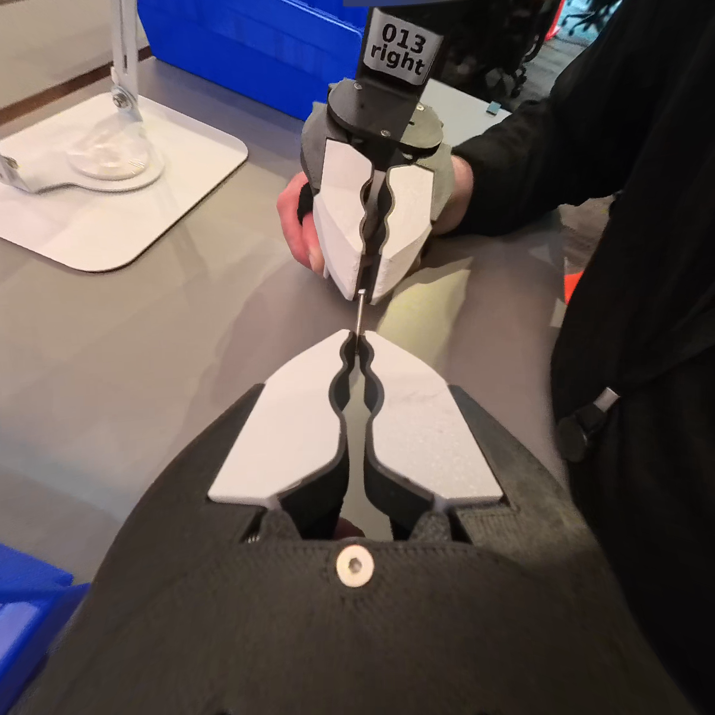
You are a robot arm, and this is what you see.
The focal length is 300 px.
The camera sees the surface at (598, 531) at a depth of 8 inches.
The camera sees the white label at pixel (400, 54) at a depth of 7 inches.
The camera sees the surface at (130, 405) at a depth of 8 inches.
The camera sees the surface at (259, 1) at a depth of 12 inches.
The camera sees the surface at (563, 111) at a depth of 12 inches.
